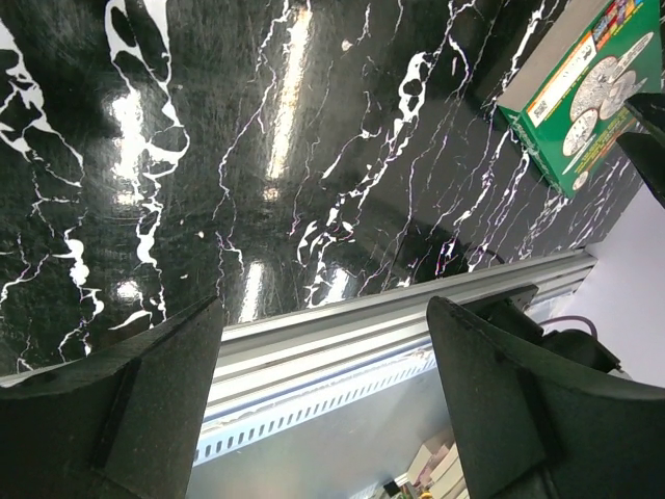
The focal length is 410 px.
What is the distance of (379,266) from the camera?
1.168 feet

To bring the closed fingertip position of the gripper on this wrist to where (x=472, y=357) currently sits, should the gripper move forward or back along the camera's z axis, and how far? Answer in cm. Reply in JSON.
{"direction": "back", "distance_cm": 4.2}

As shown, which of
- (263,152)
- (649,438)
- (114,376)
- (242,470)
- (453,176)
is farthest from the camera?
(242,470)

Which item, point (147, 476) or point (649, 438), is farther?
point (147, 476)

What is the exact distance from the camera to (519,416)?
0.081 m

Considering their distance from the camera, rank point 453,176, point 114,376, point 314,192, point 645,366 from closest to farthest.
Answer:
point 114,376 < point 314,192 < point 453,176 < point 645,366

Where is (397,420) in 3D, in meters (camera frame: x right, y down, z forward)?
(0.097, 0.255, 0.615)

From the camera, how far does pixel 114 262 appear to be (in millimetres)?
216

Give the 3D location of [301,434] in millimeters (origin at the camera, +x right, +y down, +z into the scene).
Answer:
(-37, 205, 458)

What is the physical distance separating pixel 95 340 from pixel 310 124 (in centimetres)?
17.9

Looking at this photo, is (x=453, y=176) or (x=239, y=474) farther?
(x=239, y=474)

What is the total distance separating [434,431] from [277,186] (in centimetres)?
68.7

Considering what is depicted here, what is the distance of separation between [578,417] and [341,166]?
223mm

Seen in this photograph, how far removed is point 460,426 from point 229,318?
0.206 metres

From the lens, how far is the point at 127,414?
79mm

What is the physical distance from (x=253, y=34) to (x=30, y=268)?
0.508 ft

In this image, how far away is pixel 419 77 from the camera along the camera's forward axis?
0.260m

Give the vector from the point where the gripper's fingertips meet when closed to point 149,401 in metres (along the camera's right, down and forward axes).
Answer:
(-0.039, 0.013, -0.060)

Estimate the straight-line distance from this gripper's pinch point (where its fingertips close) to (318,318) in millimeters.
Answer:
207

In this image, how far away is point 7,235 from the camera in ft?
0.591

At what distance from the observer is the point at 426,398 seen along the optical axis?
2.060 feet

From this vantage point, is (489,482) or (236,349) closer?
(489,482)

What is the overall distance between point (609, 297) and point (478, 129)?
0.579 metres

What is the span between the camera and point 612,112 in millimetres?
381

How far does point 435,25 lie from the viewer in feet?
0.799

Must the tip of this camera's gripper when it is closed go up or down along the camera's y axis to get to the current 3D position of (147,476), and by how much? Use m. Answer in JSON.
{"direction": "down", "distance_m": 0.030}

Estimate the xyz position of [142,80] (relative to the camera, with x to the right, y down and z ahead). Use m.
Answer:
(-0.083, -0.075, 0.175)
